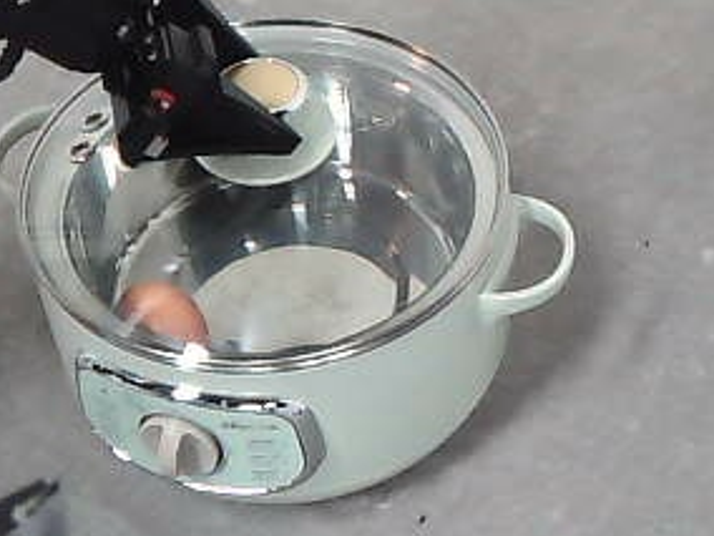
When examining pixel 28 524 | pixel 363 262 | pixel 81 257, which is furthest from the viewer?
pixel 363 262

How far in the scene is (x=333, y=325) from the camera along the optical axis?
2.063 feet

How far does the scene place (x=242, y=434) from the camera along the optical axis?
0.51m

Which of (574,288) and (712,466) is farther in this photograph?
(574,288)

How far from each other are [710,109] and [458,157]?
274 mm

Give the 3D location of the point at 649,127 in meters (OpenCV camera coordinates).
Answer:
(0.200, -0.096, 0.764)

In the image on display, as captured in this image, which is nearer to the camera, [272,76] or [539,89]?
[272,76]

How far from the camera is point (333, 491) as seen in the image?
0.56m

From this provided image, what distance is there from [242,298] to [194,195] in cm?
6.5

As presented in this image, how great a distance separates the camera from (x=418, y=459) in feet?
1.89

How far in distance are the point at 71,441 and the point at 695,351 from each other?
35.4cm

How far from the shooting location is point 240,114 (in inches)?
20.22

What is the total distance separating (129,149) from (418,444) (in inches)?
7.85

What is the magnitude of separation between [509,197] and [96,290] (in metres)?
0.21

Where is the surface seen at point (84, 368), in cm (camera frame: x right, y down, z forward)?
(-12.5, 4.6, 52.9)

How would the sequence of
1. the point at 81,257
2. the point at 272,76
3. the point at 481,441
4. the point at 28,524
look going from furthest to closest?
1. the point at 481,441
2. the point at 81,257
3. the point at 272,76
4. the point at 28,524

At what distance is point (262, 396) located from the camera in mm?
498

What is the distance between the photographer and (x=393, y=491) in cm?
59.7

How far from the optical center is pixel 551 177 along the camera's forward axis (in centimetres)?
73.9

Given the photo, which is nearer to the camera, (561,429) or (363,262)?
(561,429)

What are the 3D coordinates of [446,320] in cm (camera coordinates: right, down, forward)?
(4.1, 2.4, 51.4)

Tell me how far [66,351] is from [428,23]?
1.365ft

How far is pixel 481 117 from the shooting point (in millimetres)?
581
